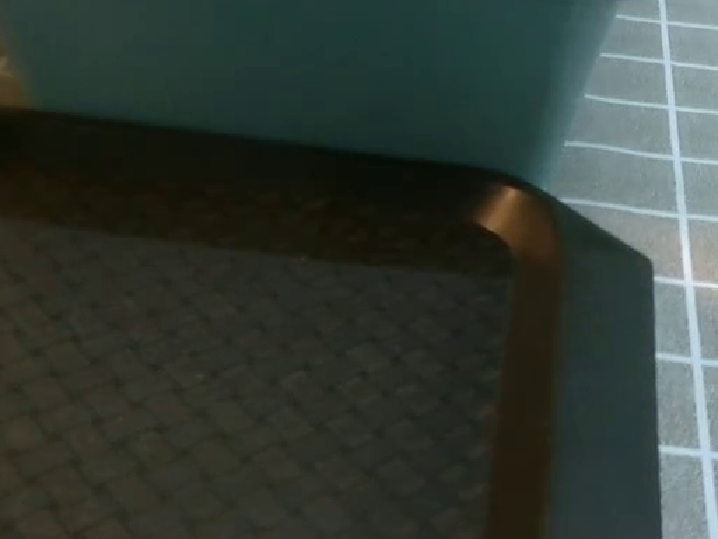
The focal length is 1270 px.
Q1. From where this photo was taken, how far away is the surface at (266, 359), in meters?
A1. roughly 0.362 meters

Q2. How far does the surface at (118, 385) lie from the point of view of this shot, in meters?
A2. roughly 0.351 meters

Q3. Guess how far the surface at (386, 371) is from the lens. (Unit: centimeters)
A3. roughly 35.7 centimeters

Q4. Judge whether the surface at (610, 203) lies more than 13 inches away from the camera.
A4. yes

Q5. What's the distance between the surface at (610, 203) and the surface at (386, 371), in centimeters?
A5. roughly 13.5 centimeters

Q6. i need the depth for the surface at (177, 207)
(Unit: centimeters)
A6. roughly 42.7 centimeters

